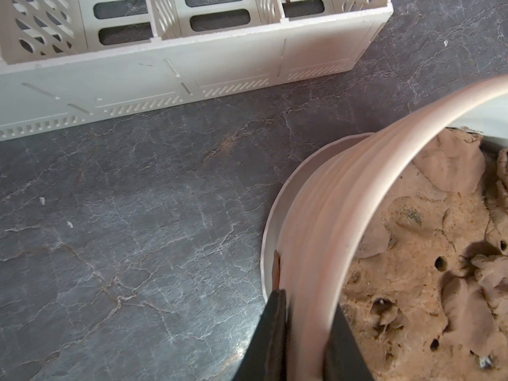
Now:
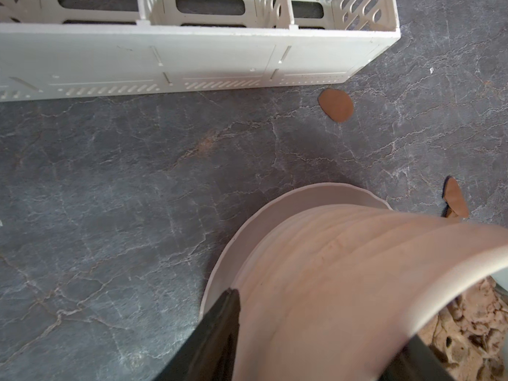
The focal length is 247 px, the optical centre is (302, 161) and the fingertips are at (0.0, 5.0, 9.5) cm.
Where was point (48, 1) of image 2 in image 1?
[92, 42]
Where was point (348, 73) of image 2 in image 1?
[352, 59]
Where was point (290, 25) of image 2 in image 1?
[280, 19]
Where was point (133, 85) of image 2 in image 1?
[160, 99]
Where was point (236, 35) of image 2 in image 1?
[233, 37]
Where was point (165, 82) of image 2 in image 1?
[185, 92]
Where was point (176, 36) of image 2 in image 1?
[183, 46]
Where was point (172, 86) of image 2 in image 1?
[192, 96]
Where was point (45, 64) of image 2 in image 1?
[90, 89]
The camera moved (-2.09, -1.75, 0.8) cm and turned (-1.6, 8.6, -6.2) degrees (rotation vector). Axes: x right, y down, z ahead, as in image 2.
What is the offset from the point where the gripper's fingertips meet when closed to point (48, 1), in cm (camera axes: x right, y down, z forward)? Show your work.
Match in image 1: (92, 42)
Lens distortion: small
Without the rotation = (92, 42) rotated by (1.6, -8.6, 6.2) degrees = (32, -14)
Disparity in x = 32 - 48 = -16 px
Pixels from centre = 32 - 302 = -270 px
Depth = (focal length · move right - pixels from centre · move ahead) / disparity = (247 · (-2.09) - (-270) · 0.8) / (-16) = (-516.23 - (-216)) / (-16) = -300.23 / (-16) = 18.8 cm
Right of the camera ≈ -19.5 cm
Down from the camera ≈ -11.4 cm
From the fingertips = (right, down, depth) - fingertips = (-19.5, -11.4, 18.8) - (0.0, 5.0, 9.5) = (-19.5, -16.4, 9.3) cm
Is that point where the fingertips would close? no
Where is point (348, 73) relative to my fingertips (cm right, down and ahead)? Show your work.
Match in image 1: (352, 59)
Lens distortion: small, but non-square pixels can throw off triangulation
Depth by eye ≈ 23.5 cm
Right of the camera ≈ 4.4 cm
Down from the camera ≈ -7.8 cm
From the fingertips = (right, down, depth) - fingertips = (4.4, -7.8, 23.5) - (0.0, 5.0, 9.5) = (4.4, -12.8, 14.0) cm
Is that point where the fingertips would close? no
